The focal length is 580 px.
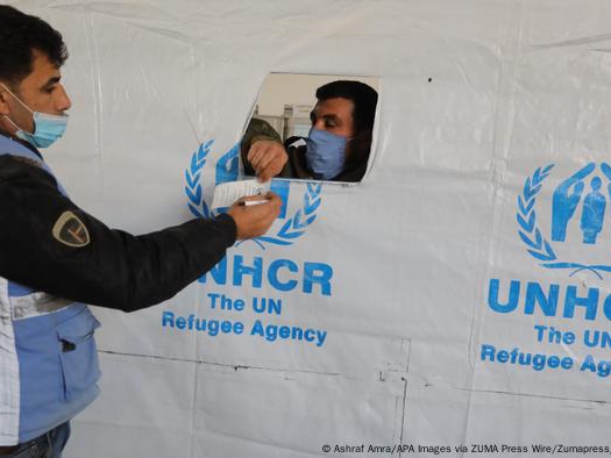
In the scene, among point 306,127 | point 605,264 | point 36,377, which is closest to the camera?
point 36,377

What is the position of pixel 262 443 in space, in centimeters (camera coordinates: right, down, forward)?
(-12, 62, 166)

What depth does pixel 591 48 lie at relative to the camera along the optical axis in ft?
4.73

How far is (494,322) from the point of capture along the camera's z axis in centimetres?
153

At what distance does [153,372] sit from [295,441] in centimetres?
46

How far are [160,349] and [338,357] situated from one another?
52 cm

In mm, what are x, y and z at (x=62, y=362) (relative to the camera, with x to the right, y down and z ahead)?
(-469, 257, 1095)

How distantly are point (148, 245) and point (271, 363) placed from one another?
711 millimetres

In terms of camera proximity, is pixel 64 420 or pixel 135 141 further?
pixel 135 141

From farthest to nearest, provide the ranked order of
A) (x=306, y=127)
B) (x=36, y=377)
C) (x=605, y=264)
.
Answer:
(x=306, y=127)
(x=605, y=264)
(x=36, y=377)

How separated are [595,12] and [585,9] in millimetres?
23

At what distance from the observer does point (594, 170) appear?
4.79 ft

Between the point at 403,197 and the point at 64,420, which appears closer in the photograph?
the point at 64,420

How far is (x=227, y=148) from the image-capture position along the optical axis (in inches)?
61.5

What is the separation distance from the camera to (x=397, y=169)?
152 centimetres

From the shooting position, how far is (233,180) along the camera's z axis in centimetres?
157

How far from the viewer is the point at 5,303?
1.01 metres

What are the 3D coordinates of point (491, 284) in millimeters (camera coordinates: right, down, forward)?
(485, 144, 1516)

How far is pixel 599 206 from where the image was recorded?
1.46 m

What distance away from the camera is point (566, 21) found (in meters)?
1.44

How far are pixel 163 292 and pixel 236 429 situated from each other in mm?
785

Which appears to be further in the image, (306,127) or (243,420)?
(306,127)

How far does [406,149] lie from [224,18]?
1.99 feet
